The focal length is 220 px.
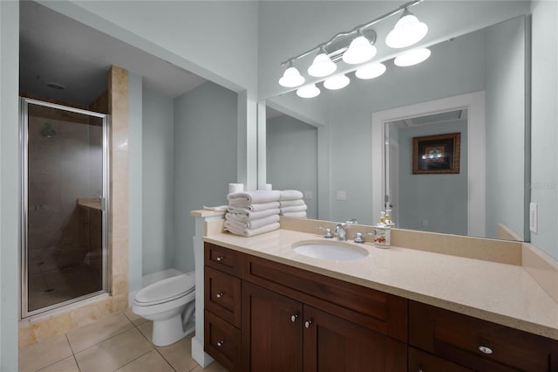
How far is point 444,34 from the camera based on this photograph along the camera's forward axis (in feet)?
3.72

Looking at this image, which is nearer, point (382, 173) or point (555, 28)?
point (555, 28)

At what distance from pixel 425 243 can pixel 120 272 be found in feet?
8.89

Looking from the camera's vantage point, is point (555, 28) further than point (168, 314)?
No

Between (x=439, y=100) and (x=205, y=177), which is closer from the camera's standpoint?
(x=439, y=100)

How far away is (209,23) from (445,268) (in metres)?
2.07

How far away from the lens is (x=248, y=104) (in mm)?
1885

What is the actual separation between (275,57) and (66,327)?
9.57ft

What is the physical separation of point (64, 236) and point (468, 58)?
11.4ft

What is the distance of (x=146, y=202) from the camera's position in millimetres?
2895

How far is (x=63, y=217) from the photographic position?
7.23ft

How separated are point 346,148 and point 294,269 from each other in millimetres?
897

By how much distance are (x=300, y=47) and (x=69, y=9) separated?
4.42ft

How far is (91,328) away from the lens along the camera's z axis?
6.44 feet

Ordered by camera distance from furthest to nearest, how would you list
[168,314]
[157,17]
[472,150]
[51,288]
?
[51,288]
[168,314]
[157,17]
[472,150]

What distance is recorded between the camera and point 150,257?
9.43 ft

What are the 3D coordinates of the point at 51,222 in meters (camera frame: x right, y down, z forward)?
(-2.16, 0.34, 2.11)

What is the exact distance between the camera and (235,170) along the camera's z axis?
243cm

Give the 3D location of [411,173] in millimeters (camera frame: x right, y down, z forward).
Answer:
(766, -73, 1282)

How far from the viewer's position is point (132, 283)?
2.40 meters

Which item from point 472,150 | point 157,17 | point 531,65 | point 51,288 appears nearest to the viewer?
point 531,65

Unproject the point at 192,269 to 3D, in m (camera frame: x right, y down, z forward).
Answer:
(-1.11, 1.06, 2.84)

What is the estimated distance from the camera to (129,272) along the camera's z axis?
2371mm
